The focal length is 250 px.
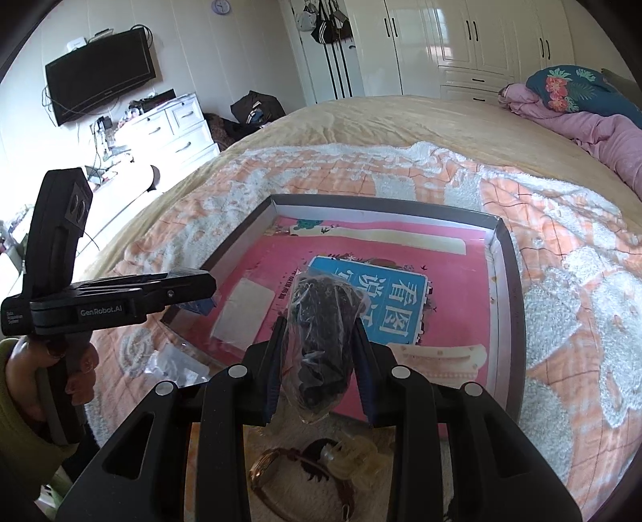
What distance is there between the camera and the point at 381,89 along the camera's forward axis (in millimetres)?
2001

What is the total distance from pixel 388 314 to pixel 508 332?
109 mm

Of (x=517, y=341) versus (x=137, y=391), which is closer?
(x=517, y=341)

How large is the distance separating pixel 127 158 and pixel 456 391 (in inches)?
63.46

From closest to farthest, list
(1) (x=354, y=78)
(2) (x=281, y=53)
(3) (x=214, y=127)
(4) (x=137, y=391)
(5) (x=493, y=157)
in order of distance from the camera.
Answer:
(4) (x=137, y=391), (5) (x=493, y=157), (3) (x=214, y=127), (2) (x=281, y=53), (1) (x=354, y=78)

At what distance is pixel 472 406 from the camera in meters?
0.054

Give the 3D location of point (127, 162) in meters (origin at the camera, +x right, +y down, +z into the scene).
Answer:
(-1.097, -0.584, 1.005)

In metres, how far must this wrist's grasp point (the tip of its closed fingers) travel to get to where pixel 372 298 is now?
0.103

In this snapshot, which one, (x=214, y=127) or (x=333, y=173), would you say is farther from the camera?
(x=214, y=127)

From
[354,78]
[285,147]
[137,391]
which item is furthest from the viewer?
[354,78]

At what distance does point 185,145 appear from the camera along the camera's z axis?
126.6cm

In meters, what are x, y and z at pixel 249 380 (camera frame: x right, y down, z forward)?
(-0.023, 0.039, 0.073)

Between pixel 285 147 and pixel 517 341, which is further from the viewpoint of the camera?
pixel 285 147

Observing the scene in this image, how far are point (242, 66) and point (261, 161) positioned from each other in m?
2.180

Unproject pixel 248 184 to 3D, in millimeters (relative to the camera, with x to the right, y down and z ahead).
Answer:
(-148, -168, 485)

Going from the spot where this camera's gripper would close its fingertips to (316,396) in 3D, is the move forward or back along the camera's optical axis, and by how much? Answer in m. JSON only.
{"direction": "back", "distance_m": 0.029}

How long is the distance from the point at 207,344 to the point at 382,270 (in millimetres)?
189

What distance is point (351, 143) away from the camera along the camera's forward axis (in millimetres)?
569

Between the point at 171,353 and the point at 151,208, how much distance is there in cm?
56.3

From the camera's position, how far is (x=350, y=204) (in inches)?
11.76

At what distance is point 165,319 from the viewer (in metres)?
0.207

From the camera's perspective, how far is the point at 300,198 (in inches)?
12.71

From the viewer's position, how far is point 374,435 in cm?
13.6

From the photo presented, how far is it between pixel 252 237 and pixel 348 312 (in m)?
0.231

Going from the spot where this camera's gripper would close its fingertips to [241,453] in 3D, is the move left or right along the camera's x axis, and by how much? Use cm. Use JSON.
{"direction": "left", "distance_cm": 2.0}

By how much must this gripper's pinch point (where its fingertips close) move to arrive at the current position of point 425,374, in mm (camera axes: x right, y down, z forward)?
(68, 35, 9)

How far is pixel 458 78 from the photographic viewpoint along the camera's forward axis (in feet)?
5.131
